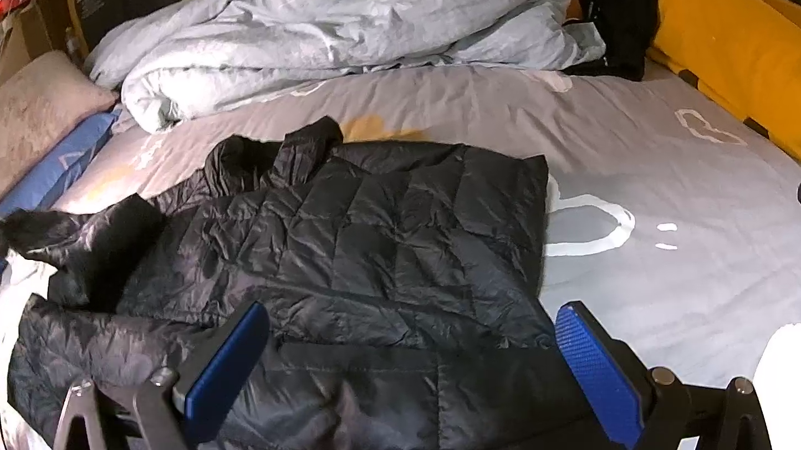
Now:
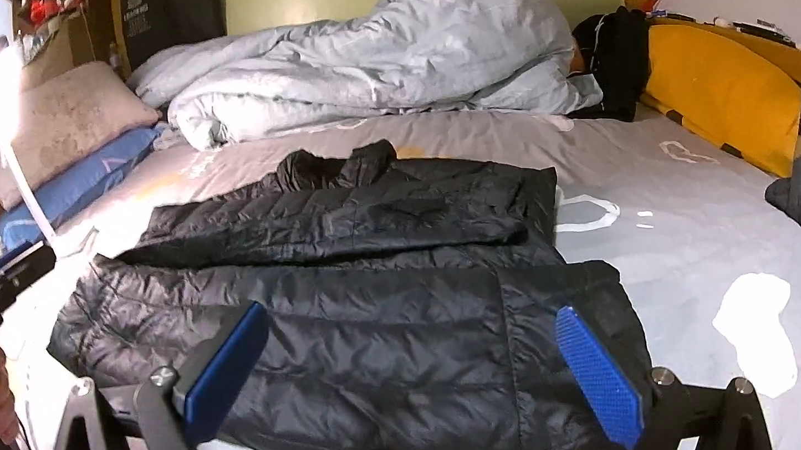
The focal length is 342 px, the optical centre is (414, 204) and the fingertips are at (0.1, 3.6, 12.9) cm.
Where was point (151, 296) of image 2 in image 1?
[71, 351]
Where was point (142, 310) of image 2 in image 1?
[66, 369]
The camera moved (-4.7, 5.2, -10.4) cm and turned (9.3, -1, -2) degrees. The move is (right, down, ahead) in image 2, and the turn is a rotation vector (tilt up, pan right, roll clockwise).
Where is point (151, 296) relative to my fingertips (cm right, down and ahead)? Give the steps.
Same point in image 1: (71, 351)
Lens distortion: too large to triangulate
Estimated depth ≈ 23.5 cm
Right of the camera ≈ -24.1 cm
Down from the camera ≈ 8.5 cm
Offset = (right, down, depth) - fingertips = (-24.1, 8.5, 23.5) - (0.1, 3.6, 12.9) = (-24.2, 4.9, 10.6) cm
If I closed now, would that point be between the fingertips? no
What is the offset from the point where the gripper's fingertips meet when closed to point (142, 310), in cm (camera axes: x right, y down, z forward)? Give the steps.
Same point in image 1: (66, 369)
Lens distortion: too large to triangulate
Estimated depth ≈ 22.1 cm
Right of the camera ≈ -24.3 cm
Down from the camera ≈ 9.5 cm
Offset = (right, down, depth) - fingertips = (-24.3, 9.5, 22.1) - (0.1, 3.6, 12.9) = (-24.4, 5.9, 9.2) cm
If I closed now, would that point be between the fingertips? no
